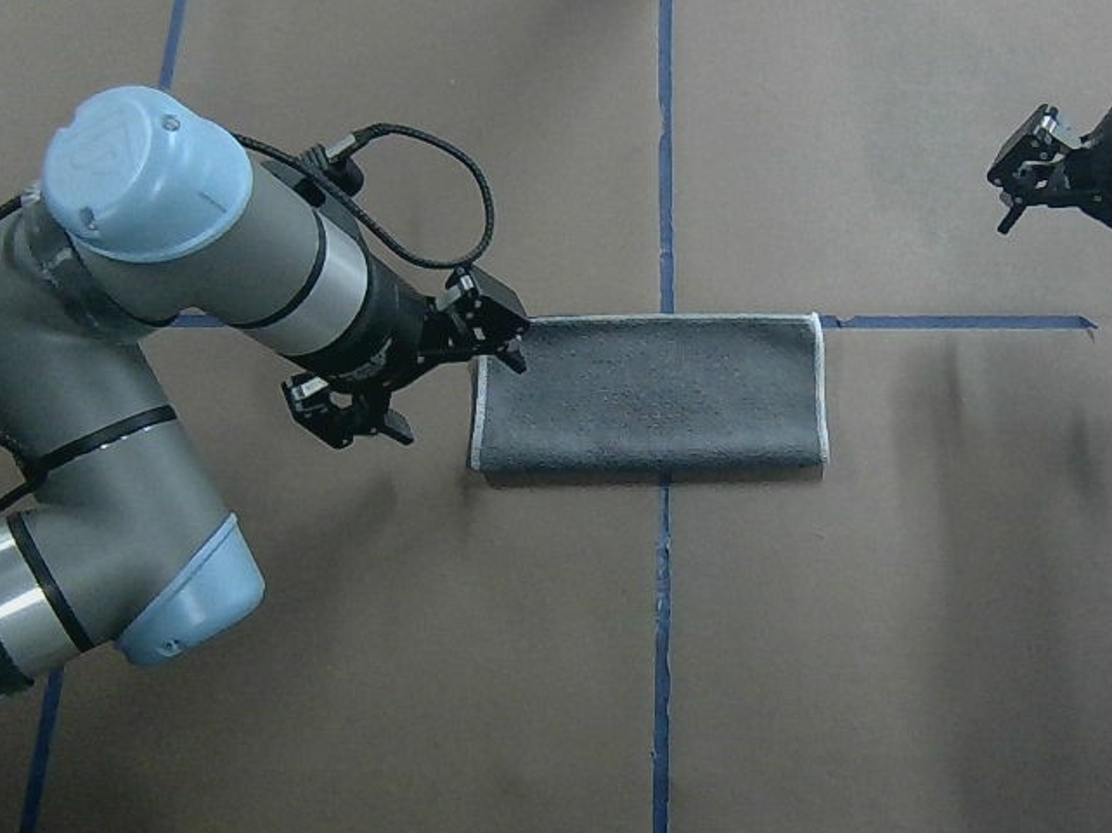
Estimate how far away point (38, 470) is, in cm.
57.0
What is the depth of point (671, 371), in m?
0.874
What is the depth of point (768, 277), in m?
0.908
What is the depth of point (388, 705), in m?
0.796
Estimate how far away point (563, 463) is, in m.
0.844
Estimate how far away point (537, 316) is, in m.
0.884
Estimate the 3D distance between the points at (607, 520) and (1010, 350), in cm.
32.2
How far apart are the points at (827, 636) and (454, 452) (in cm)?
29.1
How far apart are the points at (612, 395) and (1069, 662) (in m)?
0.364
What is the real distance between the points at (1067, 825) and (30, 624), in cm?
60.5
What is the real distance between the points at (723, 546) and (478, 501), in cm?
17.4
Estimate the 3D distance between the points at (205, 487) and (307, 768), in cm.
26.2
